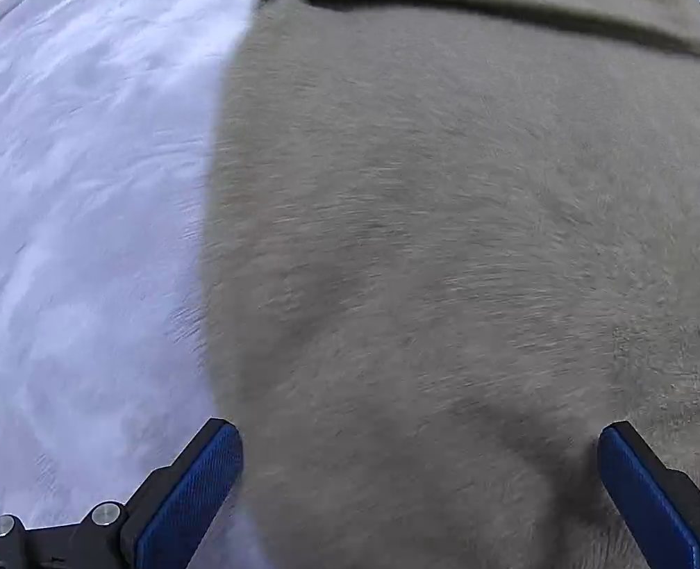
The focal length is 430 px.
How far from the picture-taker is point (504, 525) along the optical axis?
102 mm

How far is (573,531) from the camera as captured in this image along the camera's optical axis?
3.87 inches

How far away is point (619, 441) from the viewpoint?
0.289 feet

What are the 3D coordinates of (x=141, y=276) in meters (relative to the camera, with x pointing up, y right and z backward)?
(0.003, -0.075, -0.141)

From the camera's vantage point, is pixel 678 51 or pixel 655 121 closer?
pixel 655 121

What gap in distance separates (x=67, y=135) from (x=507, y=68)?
0.226m

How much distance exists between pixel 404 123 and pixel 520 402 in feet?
0.386

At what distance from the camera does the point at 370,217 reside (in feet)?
0.485

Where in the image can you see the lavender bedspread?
[30, 242]

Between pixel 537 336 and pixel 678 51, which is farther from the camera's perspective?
pixel 678 51

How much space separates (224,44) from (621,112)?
21.6 centimetres

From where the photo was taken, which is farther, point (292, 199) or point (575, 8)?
point (575, 8)

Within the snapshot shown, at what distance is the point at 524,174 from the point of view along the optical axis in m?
0.157

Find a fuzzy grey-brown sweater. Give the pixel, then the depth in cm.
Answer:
(482,214), 14.9 cm

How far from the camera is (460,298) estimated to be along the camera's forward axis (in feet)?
0.448

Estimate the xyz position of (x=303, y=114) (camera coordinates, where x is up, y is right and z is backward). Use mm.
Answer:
(71, -21, -170)

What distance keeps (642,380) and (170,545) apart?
14.8 centimetres

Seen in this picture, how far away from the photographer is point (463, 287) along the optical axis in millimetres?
138

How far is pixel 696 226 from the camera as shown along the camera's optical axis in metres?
0.145
